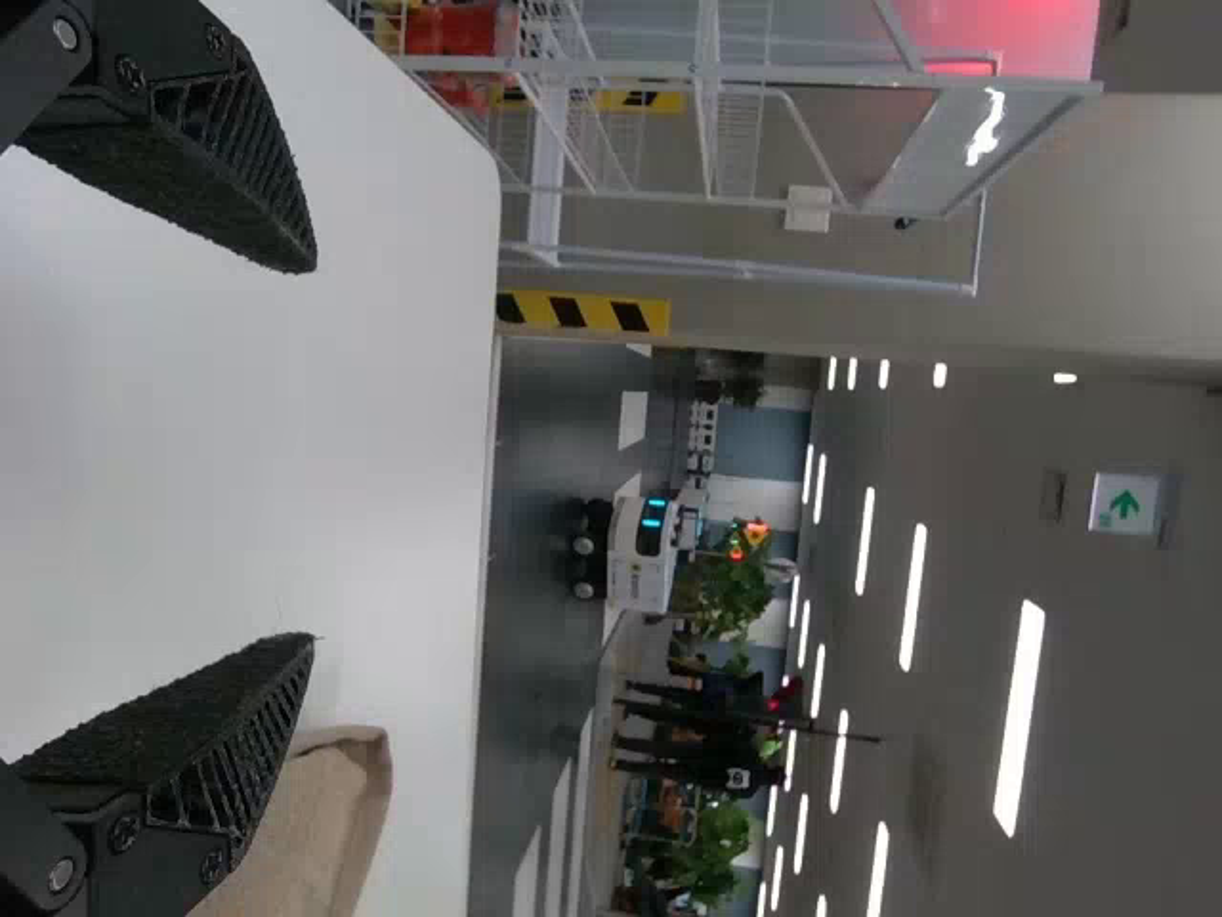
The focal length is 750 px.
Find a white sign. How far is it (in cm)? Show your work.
Location: (1127, 501)
Endpoints: (1092, 501), (1159, 507)
Size in pixels = √((1159 - 1092)² + (507 - 501)²) = 67 px
Actual size ≈ 24.5 cm
Depth = focal length × actual size / size in pixels = 750 × 24.5 / 67 = 274.3 cm
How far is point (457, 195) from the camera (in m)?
0.532
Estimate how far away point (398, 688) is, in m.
0.510
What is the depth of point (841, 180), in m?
2.071
